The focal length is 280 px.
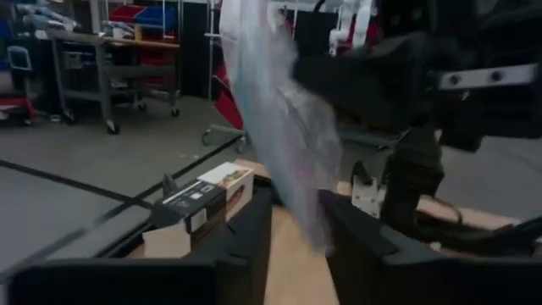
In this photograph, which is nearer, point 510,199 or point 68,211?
point 68,211

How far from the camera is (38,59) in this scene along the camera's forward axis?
2903 millimetres

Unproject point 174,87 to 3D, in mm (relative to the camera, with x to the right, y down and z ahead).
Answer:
(-1402, -963, 3907)

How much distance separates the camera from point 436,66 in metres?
0.174

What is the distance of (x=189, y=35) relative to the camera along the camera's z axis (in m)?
4.137

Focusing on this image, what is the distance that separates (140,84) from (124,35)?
0.721 m

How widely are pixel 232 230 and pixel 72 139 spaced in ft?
10.889

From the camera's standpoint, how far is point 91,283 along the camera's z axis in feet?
0.116

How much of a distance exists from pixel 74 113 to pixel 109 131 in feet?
1.857

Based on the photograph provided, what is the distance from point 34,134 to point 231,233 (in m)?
3.569

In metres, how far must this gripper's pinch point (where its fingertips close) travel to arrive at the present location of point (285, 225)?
0.377

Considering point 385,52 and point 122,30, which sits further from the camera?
point 122,30

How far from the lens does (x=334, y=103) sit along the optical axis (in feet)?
0.577

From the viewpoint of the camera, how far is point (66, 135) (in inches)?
110.01

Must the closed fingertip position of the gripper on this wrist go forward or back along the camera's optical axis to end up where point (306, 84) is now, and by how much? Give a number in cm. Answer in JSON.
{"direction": "forward", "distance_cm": 5.7}

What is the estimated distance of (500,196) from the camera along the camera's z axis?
2366 mm

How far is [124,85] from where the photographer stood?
3.487m

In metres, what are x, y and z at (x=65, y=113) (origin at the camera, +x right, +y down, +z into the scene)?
(-2.336, -0.473, 3.057)

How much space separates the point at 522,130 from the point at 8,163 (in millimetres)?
2944

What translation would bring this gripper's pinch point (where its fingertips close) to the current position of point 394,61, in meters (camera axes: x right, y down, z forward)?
(0.069, -0.080, 0.068)

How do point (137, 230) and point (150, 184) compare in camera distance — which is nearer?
point (137, 230)

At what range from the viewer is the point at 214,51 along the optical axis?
9.205ft

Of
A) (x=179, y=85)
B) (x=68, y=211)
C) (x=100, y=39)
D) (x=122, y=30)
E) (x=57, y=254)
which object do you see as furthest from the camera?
(x=179, y=85)

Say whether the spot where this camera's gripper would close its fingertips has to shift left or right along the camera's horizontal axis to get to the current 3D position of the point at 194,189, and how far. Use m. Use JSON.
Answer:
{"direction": "left", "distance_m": 0.129}

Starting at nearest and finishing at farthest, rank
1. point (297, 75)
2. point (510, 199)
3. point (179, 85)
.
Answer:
point (297, 75)
point (510, 199)
point (179, 85)

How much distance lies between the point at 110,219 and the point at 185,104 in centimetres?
336.9

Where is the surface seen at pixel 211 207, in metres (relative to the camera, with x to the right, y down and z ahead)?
(-0.089, 0.075, 0.396)
